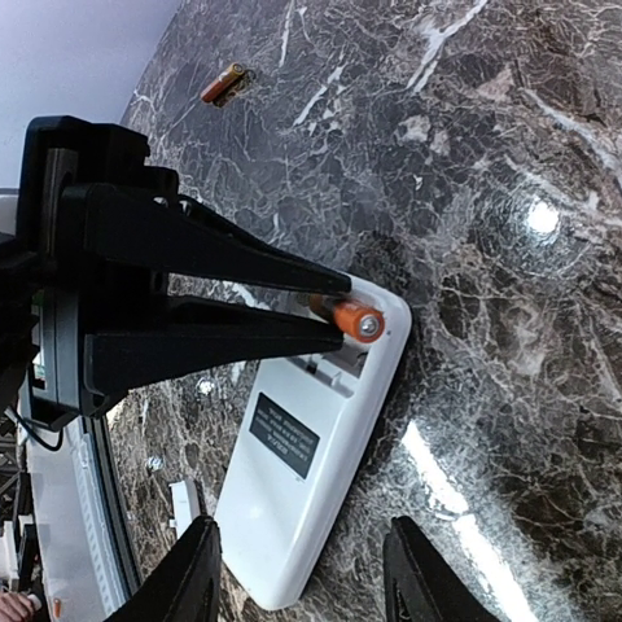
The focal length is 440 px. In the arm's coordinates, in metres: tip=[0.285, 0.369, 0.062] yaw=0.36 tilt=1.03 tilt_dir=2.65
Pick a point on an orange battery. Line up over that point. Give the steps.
Orange battery: at (235, 71)
Where the gripper would land: (424, 505)
Error right in the image ≈ -0.112 m
Error up in the image ≈ 0.250 m
Image right, in the arm's axes = (cos(yaw), sin(yaw)) = (cos(0.36), sin(0.36)) = (0.936, 0.352)
Image up, in the arm's axes = (-sin(yaw), cos(yaw)) = (-0.352, 0.936)
Move = error right × image right + error up × image up = -0.112 × (0.936, 0.352) + 0.250 × (-0.352, 0.936) = (-0.193, 0.195) m
New position = tip + move = (0.285, 0.369) + (-0.193, 0.195) = (0.092, 0.564) m
Length of the move = √((-0.193)² + 0.195²) = 0.274 m
Already lined up (within 0.02 m)? 0.274 ≥ 0.02, so no
